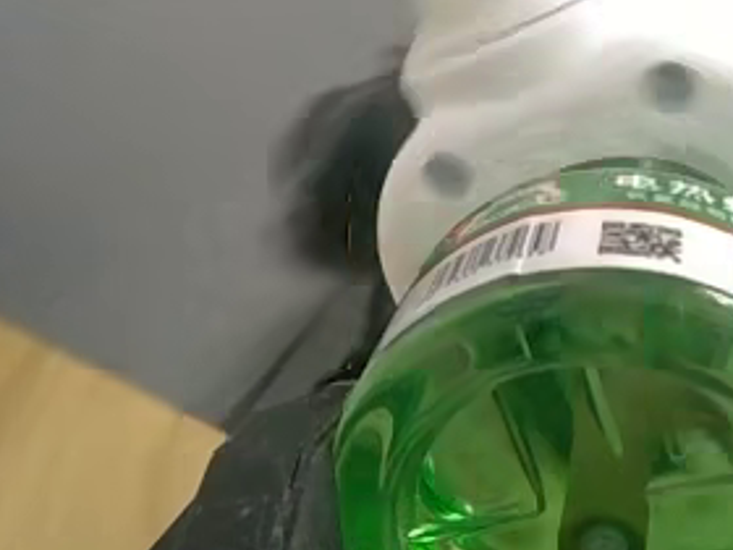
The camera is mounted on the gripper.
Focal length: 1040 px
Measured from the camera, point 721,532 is 3.2 inches away.
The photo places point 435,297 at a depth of 3.3 inches.
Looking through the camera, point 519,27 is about 4.5 inches away.
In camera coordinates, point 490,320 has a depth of 3.1 inches.
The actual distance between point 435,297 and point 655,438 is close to 0.8 inches.
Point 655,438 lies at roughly 3.1 inches from the camera.
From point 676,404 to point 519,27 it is 2.1 inches.
